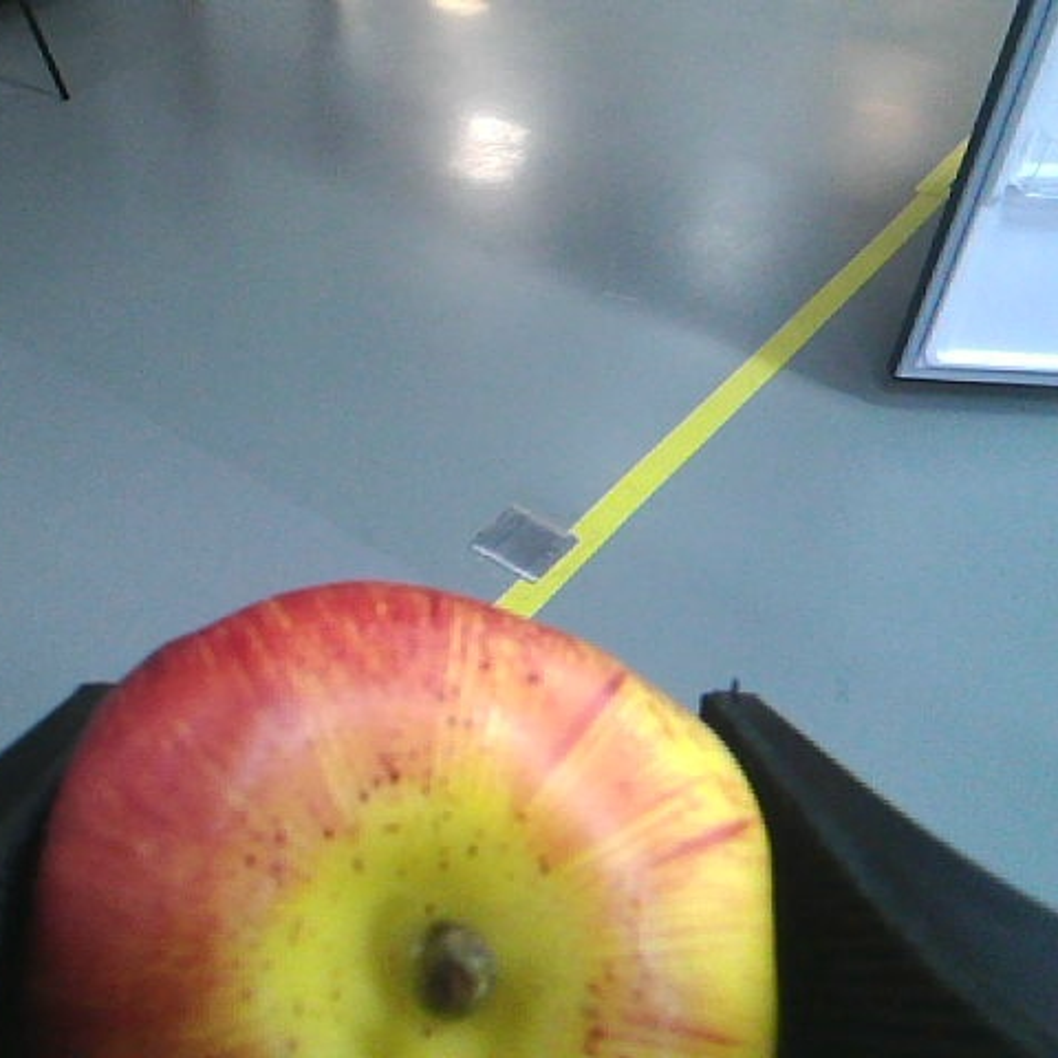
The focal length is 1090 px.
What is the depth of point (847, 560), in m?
1.596
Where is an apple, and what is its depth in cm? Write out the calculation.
Position in the image: (373, 821)
Edge pixels: (49, 819), (761, 819)
Apparent size = 761 - 49 = 712 px
Real size ≈ 6.2 cm
Depth = focal length × real size / apparent size = 1090 × 6.2 / 712 = 9.5 cm
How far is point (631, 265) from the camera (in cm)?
223.5
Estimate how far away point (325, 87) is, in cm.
290.7
